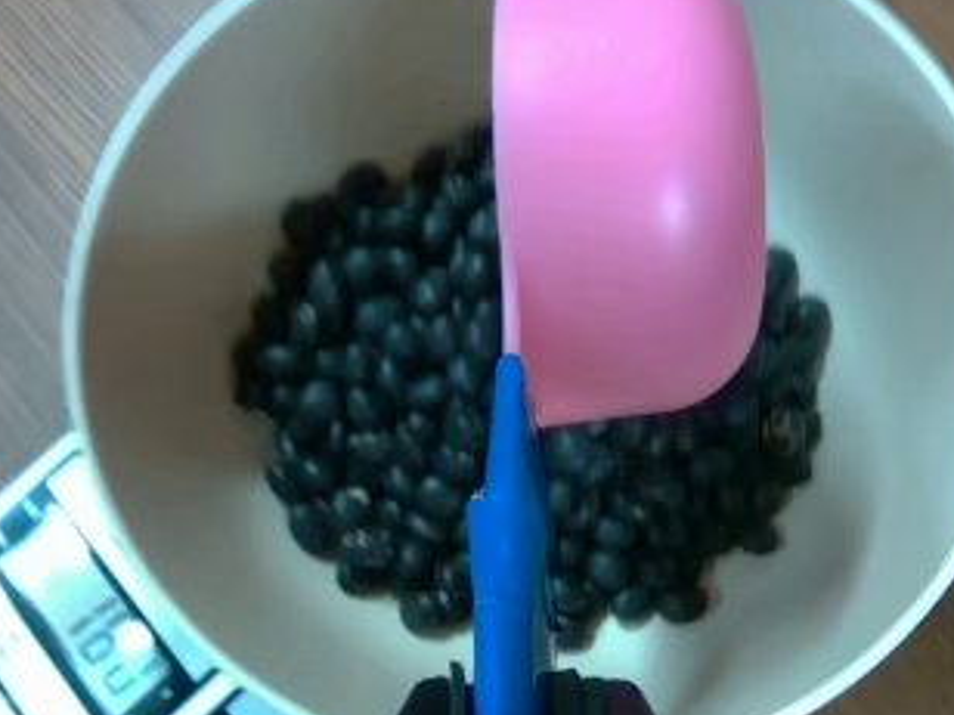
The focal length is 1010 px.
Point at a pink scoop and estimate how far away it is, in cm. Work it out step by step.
Location: (624, 75)
Opposite edges: (496, 187), (762, 173)
Apparent size = √((762 - 496)² + (187 - 173)²) = 266 px
Actual size ≈ 3.4 cm
Distance = focal length · actual size / apparent size = 1010 · 3.4 / 266 = 12.9 cm
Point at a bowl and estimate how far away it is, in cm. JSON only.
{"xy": [329, 72], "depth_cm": 21.8}
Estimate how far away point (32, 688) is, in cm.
23.9
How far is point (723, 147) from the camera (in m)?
0.126
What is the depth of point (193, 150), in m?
0.200
